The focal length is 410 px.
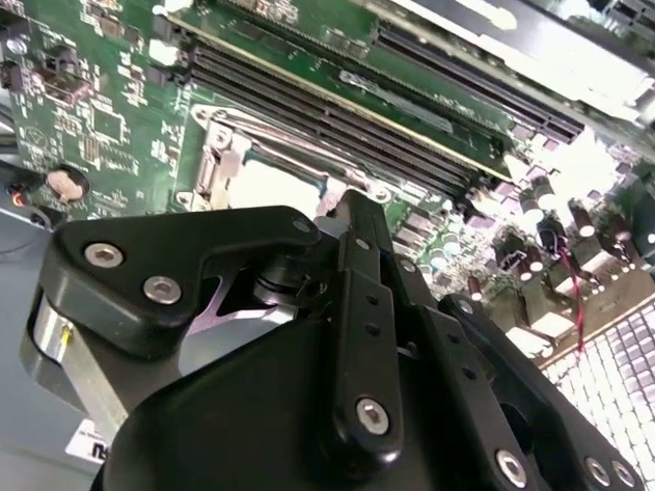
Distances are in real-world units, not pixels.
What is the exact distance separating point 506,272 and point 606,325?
0.05 metres

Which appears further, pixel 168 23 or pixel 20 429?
pixel 20 429

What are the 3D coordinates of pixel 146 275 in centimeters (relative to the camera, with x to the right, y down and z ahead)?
(-3.3, 0.6, 7.6)

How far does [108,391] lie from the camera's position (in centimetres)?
6.8

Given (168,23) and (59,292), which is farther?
(168,23)

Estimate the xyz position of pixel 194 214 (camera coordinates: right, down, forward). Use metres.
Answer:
(-0.032, -0.007, 0.097)

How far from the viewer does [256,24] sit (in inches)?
6.11

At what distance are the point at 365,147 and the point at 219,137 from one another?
0.227ft

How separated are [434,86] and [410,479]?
0.15 m

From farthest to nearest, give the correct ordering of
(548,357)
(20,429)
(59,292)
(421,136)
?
(548,357) → (20,429) → (421,136) → (59,292)

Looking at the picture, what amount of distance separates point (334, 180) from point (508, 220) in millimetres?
89

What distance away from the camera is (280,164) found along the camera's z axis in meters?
0.20

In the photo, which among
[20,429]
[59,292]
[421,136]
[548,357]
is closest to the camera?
[59,292]

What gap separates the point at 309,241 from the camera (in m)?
0.11

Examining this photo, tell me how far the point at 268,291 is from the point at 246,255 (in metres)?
0.02

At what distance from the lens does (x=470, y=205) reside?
0.618ft

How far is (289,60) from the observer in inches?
5.74

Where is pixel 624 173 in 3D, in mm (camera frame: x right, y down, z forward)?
(130, -31, 178)

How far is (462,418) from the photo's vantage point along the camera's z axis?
7.3cm

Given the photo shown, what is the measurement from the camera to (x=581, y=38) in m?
0.09

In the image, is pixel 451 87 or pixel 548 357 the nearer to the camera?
pixel 451 87

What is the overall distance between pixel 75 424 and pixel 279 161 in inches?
6.36

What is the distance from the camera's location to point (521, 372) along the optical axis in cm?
10.4
